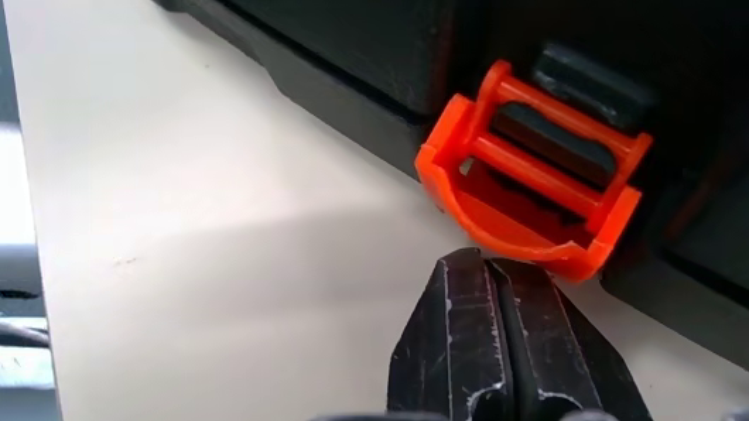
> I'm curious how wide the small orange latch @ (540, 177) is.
2.8 cm
